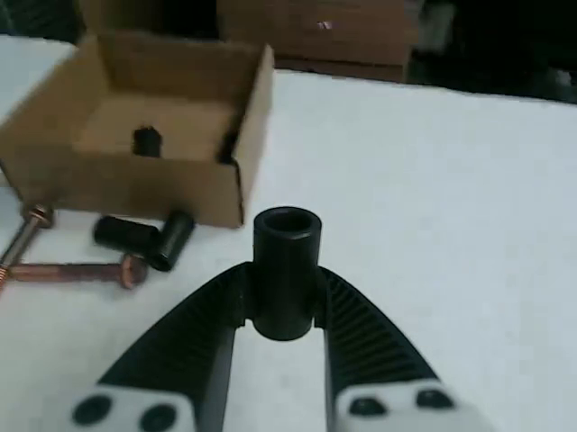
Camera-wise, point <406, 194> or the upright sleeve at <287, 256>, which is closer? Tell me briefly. The upright sleeve at <287, 256> is in front.
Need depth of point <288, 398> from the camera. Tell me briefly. It's roughly 7.6 inches from the lens.
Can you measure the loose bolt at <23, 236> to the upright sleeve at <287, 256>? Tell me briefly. ~8.0 inches
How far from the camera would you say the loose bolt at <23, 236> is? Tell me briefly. About 9.4 inches from the camera.
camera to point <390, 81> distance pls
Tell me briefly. 44.9 inches from the camera.
